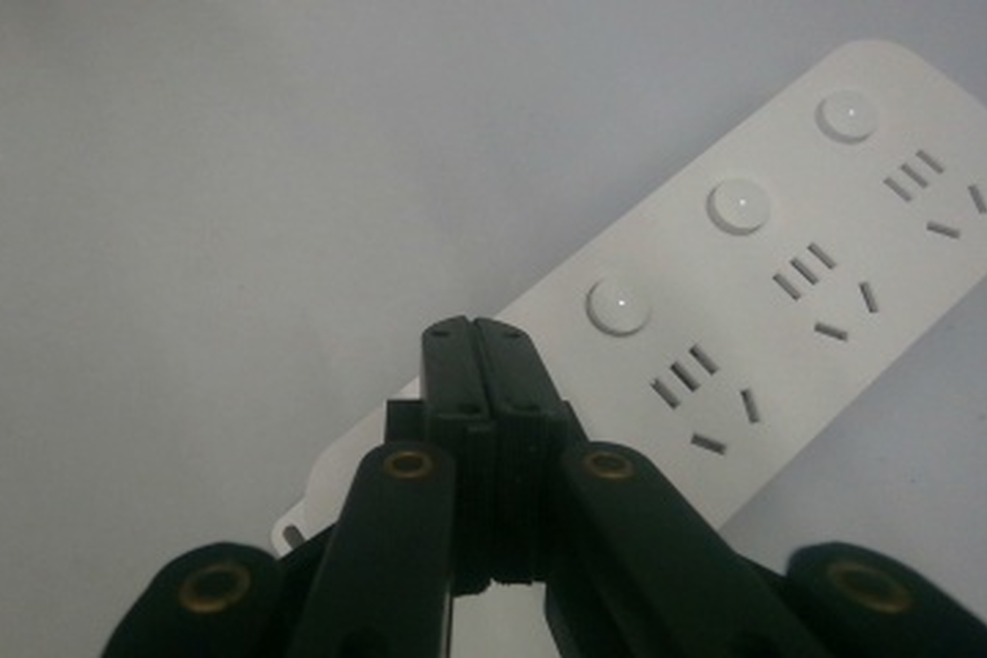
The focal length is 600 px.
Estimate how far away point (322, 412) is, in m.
0.166
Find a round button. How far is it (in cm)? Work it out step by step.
Location: (845, 113)
Edge pixels: (829, 98), (866, 135)
Span in the image = sqrt((866 - 829)^2 + (135 - 98)^2) = 52 px
Real span: about 1.3 cm
Depth = focal length * real span / span in the image = 600 * 1.3 / 52 = 15.0 cm
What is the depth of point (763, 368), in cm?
13.7
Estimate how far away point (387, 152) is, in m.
0.191
